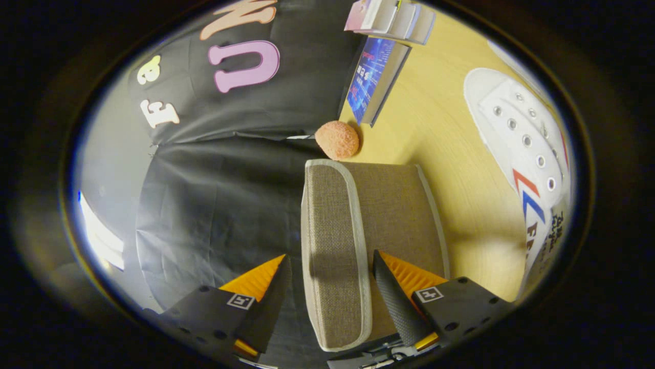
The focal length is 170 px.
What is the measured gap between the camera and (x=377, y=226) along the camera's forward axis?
0.166 metres

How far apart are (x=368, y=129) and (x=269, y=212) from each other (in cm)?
53.3

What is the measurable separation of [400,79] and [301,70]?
477mm

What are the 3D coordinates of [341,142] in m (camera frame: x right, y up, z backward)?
(0.027, 0.152, -0.439)

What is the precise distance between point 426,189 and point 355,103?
12.82 inches

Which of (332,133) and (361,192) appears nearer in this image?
(361,192)

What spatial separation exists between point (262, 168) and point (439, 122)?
0.750m

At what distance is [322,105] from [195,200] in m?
0.830

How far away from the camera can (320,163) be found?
0.183m

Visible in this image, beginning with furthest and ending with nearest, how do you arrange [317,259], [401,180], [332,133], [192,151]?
[192,151], [332,133], [401,180], [317,259]

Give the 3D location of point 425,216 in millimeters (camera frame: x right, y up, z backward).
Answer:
(119, -36, -187)

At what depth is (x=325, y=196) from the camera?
0.547ft

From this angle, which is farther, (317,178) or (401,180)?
(401,180)

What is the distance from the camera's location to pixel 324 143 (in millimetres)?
487

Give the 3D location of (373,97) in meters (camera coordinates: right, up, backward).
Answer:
(0.090, 0.228, -0.297)

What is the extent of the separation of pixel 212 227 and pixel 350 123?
77.6cm

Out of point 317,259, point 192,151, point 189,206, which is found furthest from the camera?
point 192,151

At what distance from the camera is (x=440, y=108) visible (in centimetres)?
17.0

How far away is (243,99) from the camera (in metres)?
0.587

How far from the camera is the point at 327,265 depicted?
0.134 metres

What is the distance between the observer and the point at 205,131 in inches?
28.11

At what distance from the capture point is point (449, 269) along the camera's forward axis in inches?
6.25

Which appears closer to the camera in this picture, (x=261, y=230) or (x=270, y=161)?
(x=261, y=230)
